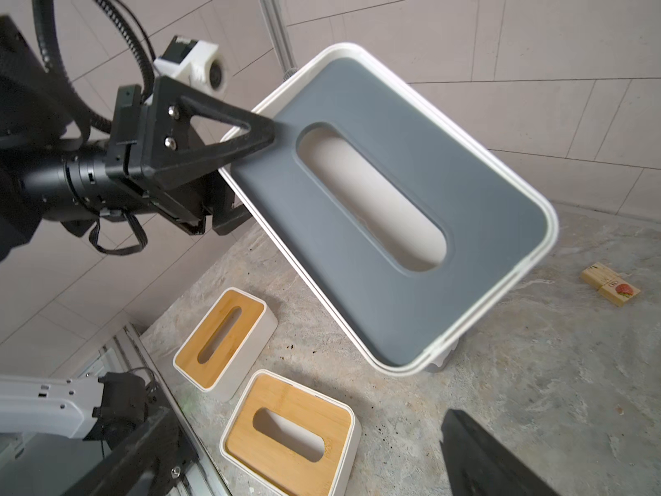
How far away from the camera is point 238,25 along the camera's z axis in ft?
2.227

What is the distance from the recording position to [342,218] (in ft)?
0.610

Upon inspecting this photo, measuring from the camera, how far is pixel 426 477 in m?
0.355

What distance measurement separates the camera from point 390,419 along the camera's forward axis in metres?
0.407

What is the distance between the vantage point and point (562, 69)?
459mm

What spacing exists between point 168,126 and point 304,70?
10.5cm

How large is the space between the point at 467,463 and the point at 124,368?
74.6cm

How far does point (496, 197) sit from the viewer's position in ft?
0.573

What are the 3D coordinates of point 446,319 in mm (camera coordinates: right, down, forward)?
(66, 39, 163)

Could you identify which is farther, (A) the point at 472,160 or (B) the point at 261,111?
(B) the point at 261,111

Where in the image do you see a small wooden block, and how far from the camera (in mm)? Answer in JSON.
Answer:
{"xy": [610, 284], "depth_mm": 447}

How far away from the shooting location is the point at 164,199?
195mm

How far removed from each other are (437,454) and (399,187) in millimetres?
358

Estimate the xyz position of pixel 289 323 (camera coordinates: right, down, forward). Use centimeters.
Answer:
(-8.6, 14.6, 55.8)

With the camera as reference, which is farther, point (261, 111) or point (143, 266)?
point (143, 266)

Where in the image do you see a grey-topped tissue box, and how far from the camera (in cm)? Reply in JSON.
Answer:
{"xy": [483, 206], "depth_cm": 17.5}

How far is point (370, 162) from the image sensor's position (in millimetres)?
194

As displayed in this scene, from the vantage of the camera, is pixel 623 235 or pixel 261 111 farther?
pixel 623 235

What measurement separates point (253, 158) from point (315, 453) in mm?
394
